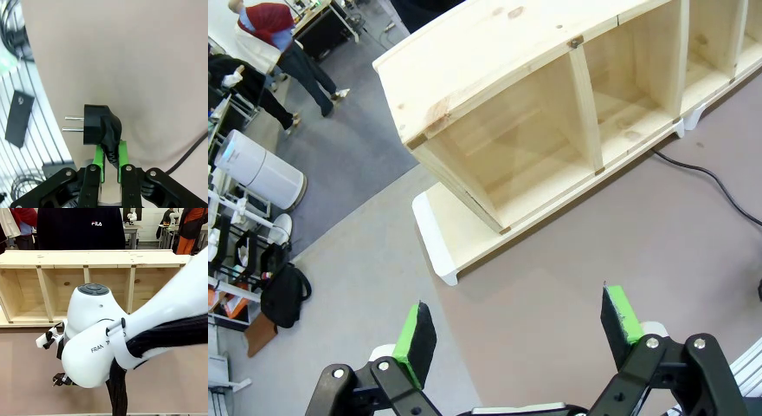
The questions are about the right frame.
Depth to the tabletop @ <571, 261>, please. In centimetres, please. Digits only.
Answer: 52.7
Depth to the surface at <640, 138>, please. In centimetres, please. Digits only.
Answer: 48.6
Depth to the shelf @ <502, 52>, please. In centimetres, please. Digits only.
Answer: 29.8
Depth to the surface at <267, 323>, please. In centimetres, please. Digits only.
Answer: 192.8
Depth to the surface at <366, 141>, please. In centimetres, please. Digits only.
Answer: 228.8
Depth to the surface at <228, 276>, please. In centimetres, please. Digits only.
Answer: 170.7
